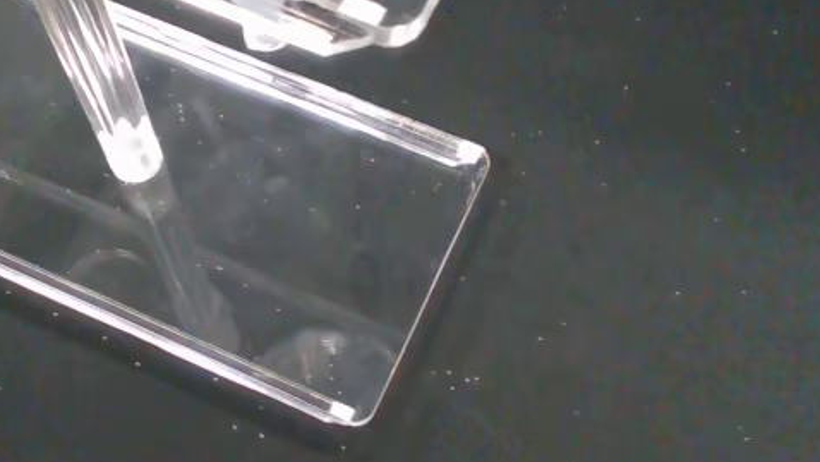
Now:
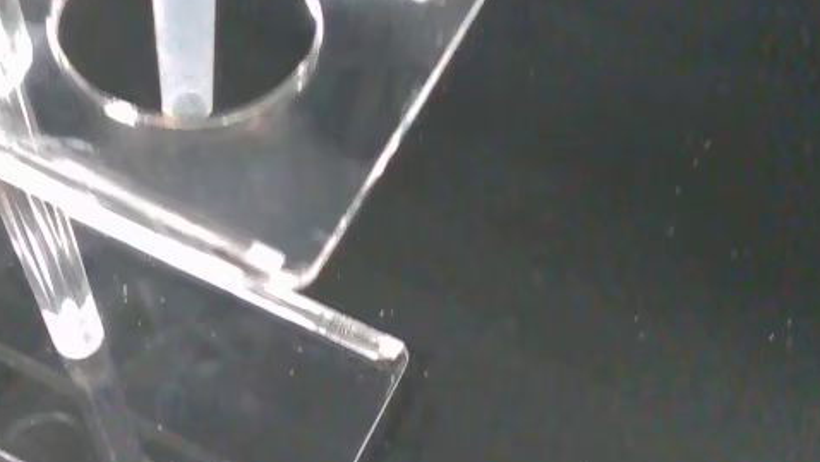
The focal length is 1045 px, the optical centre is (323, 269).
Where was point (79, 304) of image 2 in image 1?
[134, 124]
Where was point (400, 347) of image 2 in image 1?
[480, 152]
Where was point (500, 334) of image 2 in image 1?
[584, 134]
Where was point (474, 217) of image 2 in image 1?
[551, 9]
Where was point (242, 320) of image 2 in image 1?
[307, 135]
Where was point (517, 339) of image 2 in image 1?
[603, 138]
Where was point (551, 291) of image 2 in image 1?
[639, 84]
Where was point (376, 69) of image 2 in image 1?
out of view
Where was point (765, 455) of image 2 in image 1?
out of view
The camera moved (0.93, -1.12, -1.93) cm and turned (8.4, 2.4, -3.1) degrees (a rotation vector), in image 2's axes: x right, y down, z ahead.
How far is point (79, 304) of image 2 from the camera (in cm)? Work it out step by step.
Same point in image 1: (134, 124)
Lens distortion: small
With the camera's turn undone = (134, 124) rotated by (-8.4, -2.4, 3.1) degrees = (95, 266)
Shift in y = 266 − 304 = -38 px
Pixels from centre = 266 − 269 = -3 px
Depth = (focal length × move down − pixels from centre × move ahead) ÷ shift = (1045 × (-1.12) − (-3) × (-1.93)) ÷ (-38) = (-1170.4 − 5.79) ÷ (-38) = -1176.19 ÷ (-38) = 31.0 cm
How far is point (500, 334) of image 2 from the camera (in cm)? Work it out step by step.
Same point in image 1: (584, 134)
Lens distortion: small
With the camera's turn undone = (584, 134) rotated by (-8.4, -2.4, 3.1) degrees = (539, 301)
Shift in x = 539 − 500 = 39 px
Pixels from centre = 539 − 323 = 216 px
Depth = (focal length × move right − pixels from centre × move ahead) ÷ shift = (1045 × 0.93 − 216 × (-1.93)) ÷ 39 = (971.85 − (-416.88)) ÷ 39 = 1388.73 ÷ 39 = 35.6 cm
